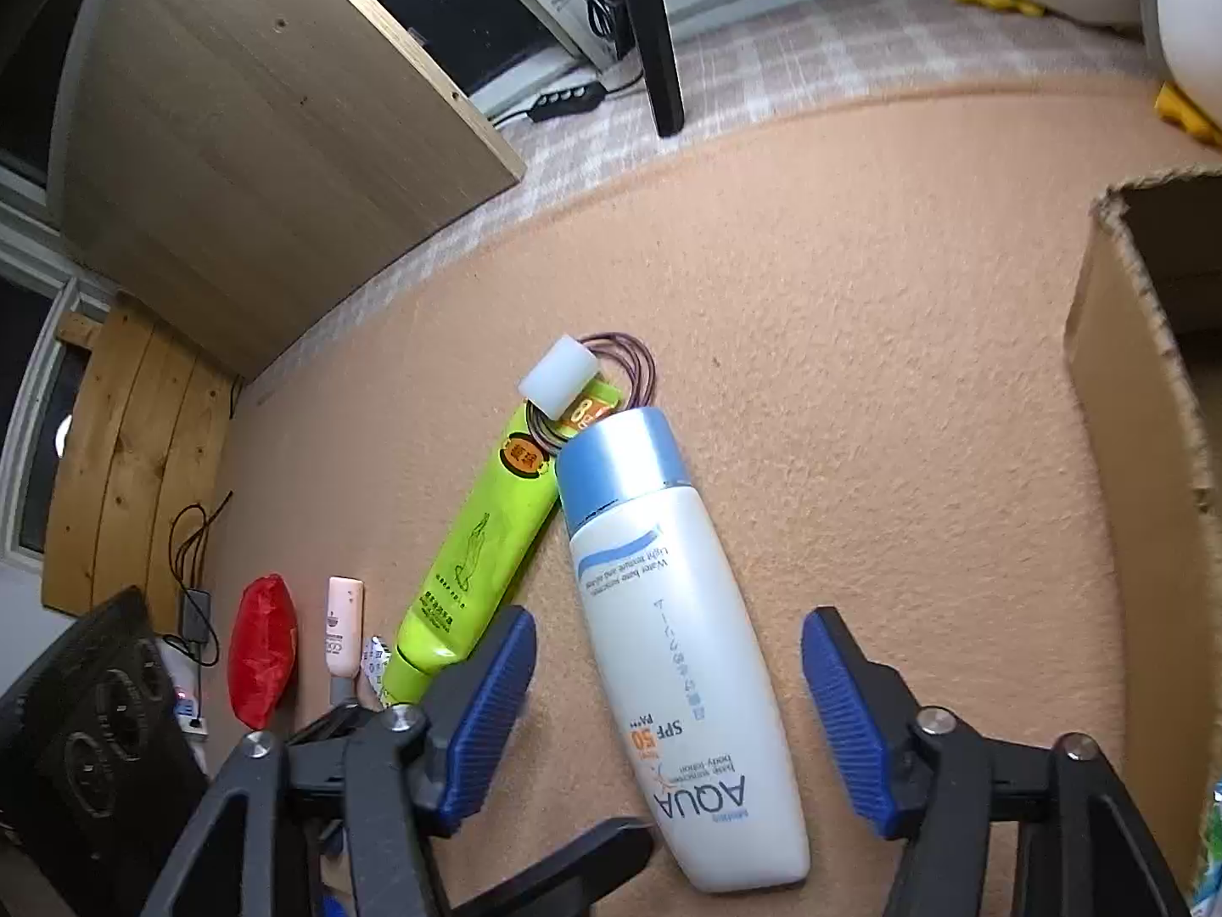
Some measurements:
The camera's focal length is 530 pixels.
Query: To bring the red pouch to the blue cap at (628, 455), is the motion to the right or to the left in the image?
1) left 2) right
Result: 2
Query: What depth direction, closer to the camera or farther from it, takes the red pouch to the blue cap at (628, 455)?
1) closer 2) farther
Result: 1
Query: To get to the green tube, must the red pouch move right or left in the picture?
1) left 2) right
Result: 2
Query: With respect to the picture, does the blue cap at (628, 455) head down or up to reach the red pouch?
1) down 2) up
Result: 1
